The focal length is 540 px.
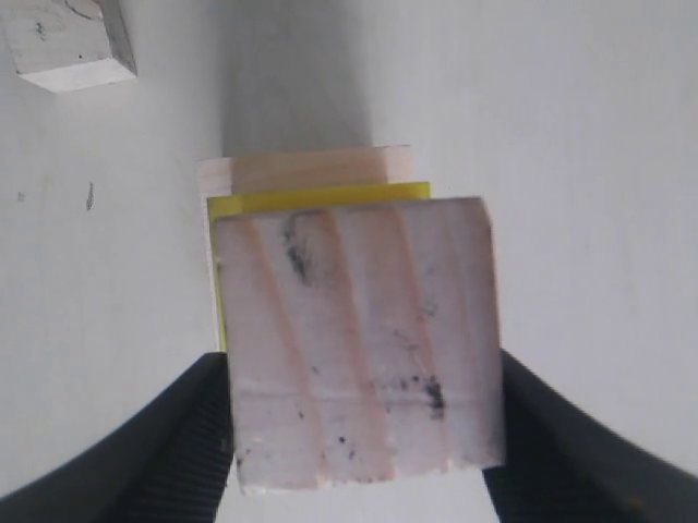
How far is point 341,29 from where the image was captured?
293mm

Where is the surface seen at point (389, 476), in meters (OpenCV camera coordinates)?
(0.008, 0.044, 0.102)

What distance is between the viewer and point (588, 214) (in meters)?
0.31

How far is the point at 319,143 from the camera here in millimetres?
294

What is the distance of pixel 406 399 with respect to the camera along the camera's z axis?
103mm

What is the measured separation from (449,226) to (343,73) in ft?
0.70

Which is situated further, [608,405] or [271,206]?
[608,405]

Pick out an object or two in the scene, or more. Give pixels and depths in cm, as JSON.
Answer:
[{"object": "smallest bare wood cube", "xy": [64, 41], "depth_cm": 24.1}, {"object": "greyish grainy cube", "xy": [360, 343], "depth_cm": 10.2}]

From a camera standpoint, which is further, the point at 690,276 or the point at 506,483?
the point at 690,276

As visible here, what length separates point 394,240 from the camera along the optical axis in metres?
0.10

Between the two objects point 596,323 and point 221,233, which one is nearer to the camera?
point 221,233

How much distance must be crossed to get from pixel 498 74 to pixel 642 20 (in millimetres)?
91

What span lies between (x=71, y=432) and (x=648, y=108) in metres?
0.37

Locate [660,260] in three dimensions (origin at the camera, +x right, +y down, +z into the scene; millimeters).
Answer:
(183, 11, 319)

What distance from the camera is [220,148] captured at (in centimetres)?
28.8

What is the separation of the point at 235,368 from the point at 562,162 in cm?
26.2

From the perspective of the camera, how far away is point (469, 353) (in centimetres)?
10.3

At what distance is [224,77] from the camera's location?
28.7 cm
